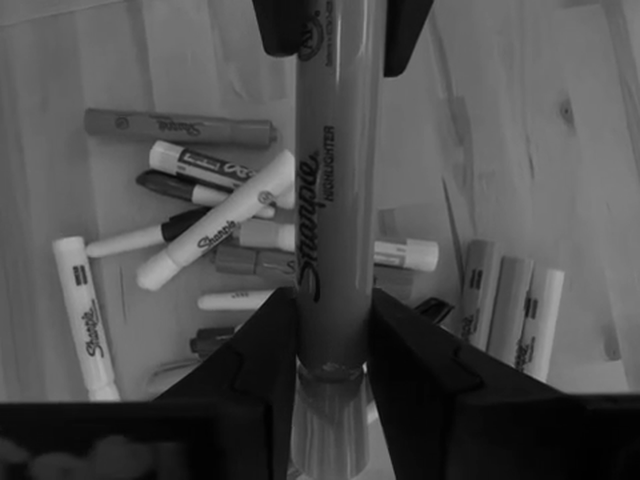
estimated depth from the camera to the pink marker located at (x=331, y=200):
85 mm
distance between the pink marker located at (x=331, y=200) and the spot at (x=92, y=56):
270 mm
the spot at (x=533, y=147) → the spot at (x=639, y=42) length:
95 mm
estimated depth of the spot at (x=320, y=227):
87 mm
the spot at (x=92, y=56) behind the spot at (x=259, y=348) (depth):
204 mm
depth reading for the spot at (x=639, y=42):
281 mm
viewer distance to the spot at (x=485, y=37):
280 mm
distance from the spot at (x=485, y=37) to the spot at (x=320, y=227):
254 mm
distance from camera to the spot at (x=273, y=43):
82 mm
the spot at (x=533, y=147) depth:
276 mm
